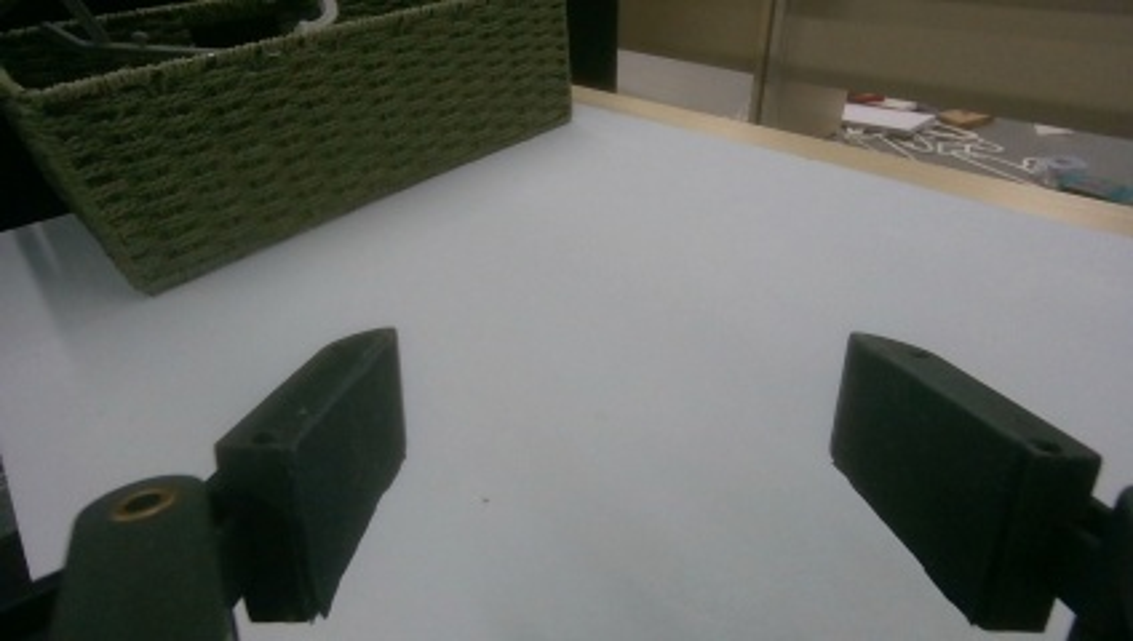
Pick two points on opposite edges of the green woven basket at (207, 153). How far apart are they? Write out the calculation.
Real size ~ 37.8 cm
Edges: (41, 164), (568, 119)
Size in the image = sqrt((568 - 41)**2 + (164 - 119)**2) = 529 px
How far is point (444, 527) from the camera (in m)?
0.217
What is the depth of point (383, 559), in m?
0.208
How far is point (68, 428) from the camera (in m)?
0.271
